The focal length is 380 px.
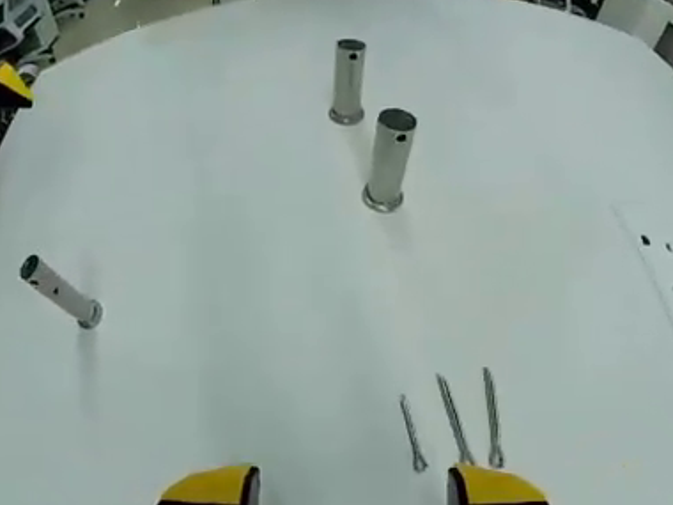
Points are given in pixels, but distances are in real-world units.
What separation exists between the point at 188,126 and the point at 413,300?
0.216m

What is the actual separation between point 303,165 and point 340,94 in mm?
61

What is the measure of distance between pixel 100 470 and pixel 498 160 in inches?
12.82

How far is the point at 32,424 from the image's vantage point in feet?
0.491

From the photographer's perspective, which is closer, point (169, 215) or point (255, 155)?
point (169, 215)

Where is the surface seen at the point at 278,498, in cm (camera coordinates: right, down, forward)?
(-2.7, 11.1, 14.3)

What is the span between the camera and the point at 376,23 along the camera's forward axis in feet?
1.228

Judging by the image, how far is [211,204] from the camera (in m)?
0.229

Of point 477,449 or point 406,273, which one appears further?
point 406,273

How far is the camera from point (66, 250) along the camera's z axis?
21.2cm

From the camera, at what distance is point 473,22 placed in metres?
0.405

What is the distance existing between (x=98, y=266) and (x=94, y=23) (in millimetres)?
2953

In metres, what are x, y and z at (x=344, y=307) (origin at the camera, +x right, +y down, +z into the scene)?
(0.004, 0.028, 0.194)

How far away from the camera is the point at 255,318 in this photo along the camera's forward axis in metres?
0.190

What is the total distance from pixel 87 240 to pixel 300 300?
0.511 ft

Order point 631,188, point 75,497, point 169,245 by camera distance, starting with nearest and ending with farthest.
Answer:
point 75,497
point 169,245
point 631,188

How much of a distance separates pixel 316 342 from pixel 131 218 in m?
0.149

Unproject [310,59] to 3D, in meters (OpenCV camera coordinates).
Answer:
(-0.024, -0.185, 0.324)

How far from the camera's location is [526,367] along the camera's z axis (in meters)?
0.178

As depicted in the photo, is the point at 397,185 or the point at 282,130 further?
the point at 282,130

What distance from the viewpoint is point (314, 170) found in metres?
0.245

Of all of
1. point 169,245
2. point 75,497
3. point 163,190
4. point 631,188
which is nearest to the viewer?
point 75,497

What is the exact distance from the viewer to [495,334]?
0.188 m
